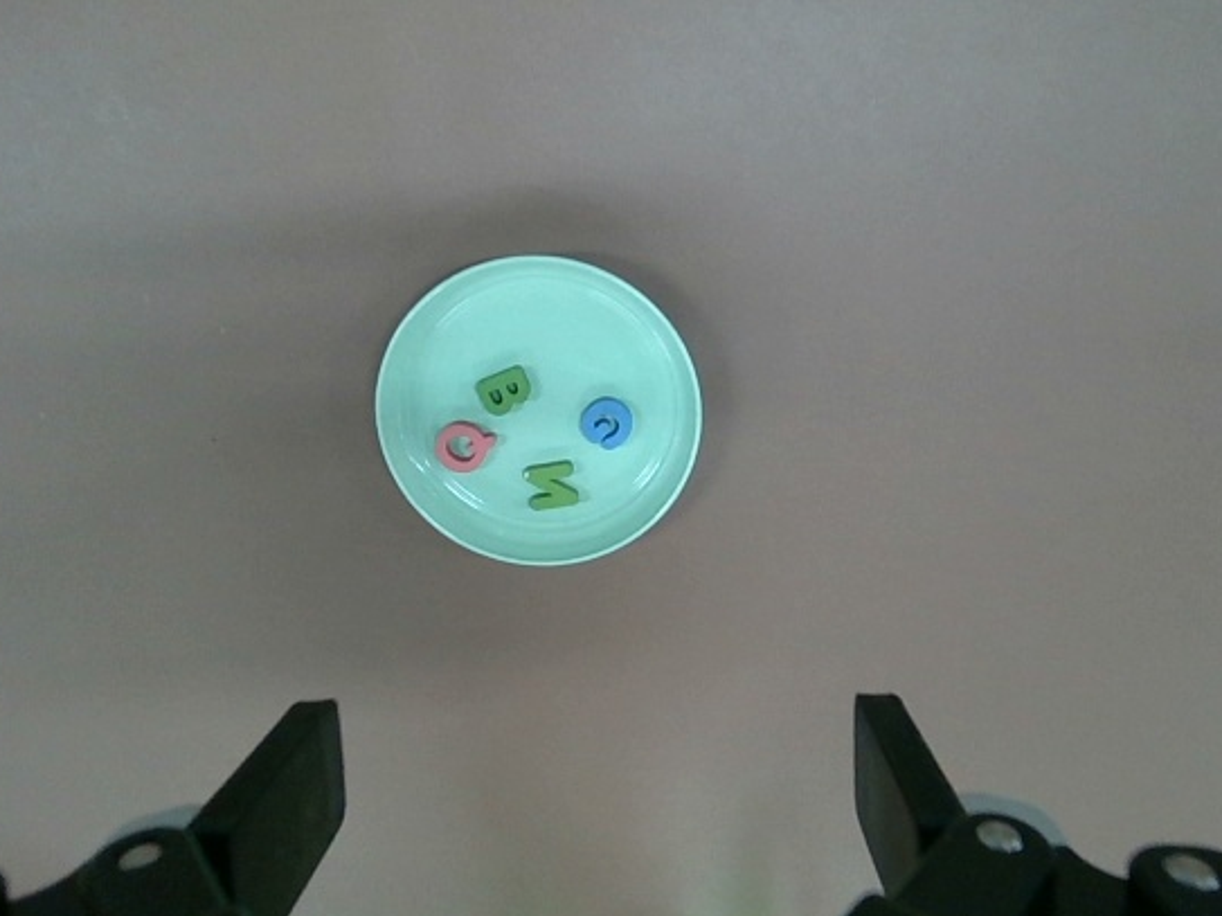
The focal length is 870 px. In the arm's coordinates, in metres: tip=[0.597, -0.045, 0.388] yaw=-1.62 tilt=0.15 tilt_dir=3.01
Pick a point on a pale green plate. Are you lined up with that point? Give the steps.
Pale green plate: at (437, 507)
Going straight down, the gripper lands at: (639, 325)
Error right in the picture ≈ -0.130 m
Error up in the picture ≈ -0.114 m
Picture right, in the arm's axes = (cos(yaw), sin(yaw)) = (cos(-1.62), sin(-1.62)) = (-0.049, -0.999)
Picture up, in the arm's axes = (-sin(yaw), cos(yaw)) = (0.999, -0.049)
Move = error right · picture right + error up · picture up = -0.130 · (-0.049, -0.999) + (-0.114) · (0.999, -0.049) = (-0.108, 0.135) m
Target = tip + move = (0.597, -0.045) + (-0.108, 0.135) = (0.489, 0.090) m
Length of the move = √((-0.108)² + 0.135²) = 0.173 m
Lined up (within 0.02 m)? 0.173 ≥ 0.02, so no
